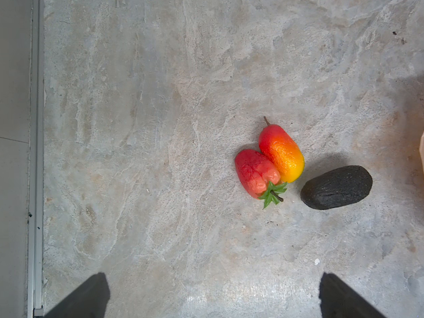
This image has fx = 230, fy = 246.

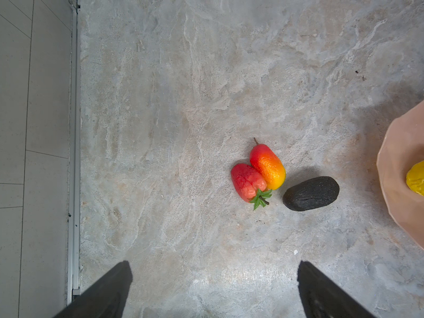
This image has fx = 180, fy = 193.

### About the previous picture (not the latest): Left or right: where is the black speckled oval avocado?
Right.

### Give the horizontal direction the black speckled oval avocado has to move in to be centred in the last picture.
Left.

